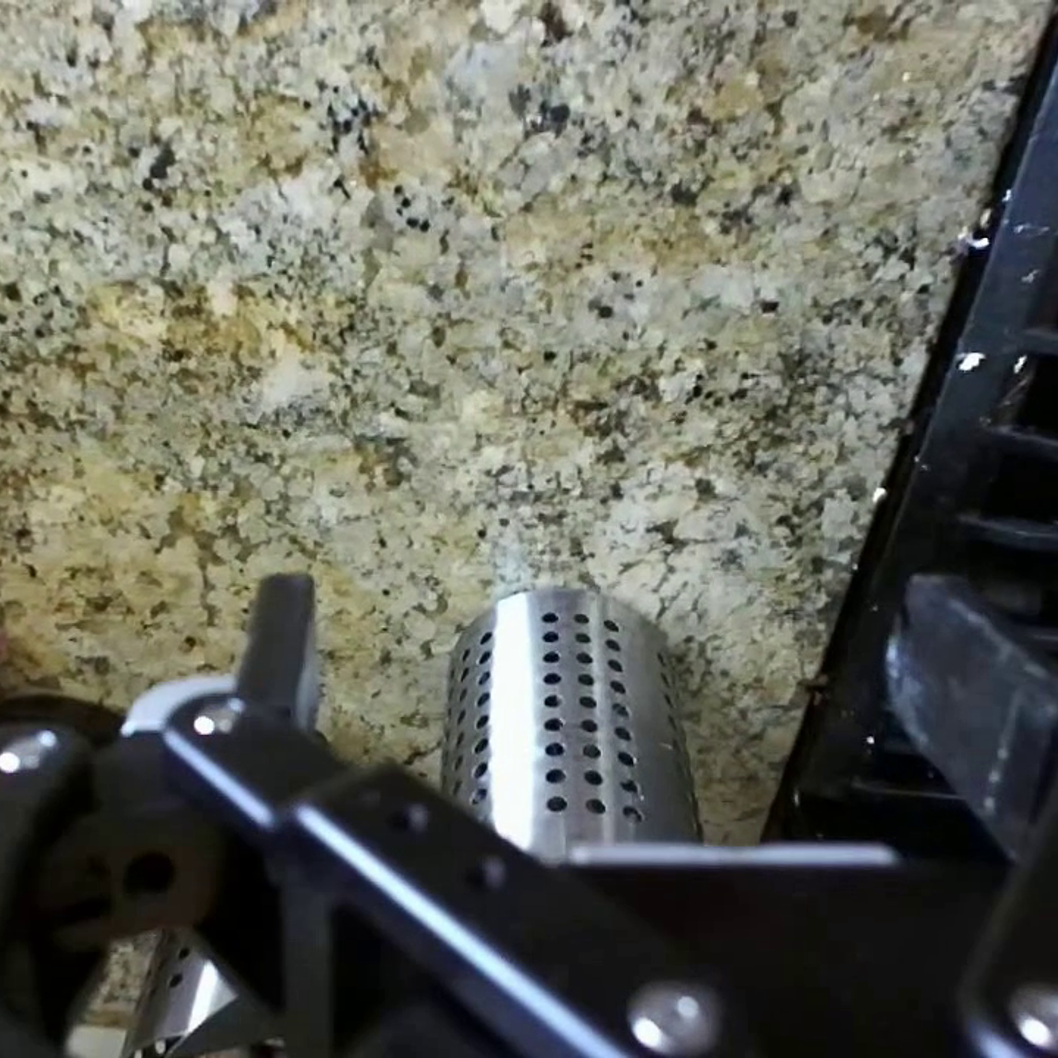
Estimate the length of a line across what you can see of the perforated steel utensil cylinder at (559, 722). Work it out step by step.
Real size ≈ 10.9 cm
Endpoints: (444, 738), (677, 707)
Size in the image = sqrt((677 - 444)^2 + (738 - 707)^2) = 235 px
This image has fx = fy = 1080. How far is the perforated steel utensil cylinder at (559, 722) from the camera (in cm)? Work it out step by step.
Distance from the camera = focal length * real size / size in the image = 1080 * 10.9 / 235 = 50.1 cm
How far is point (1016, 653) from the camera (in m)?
0.132
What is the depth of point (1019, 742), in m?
0.128
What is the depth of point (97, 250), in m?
0.477
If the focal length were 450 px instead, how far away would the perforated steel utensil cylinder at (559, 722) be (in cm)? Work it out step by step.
Distance from the camera = focal length * real size / size in the image = 450 * 10.9 / 235 = 20.9 cm
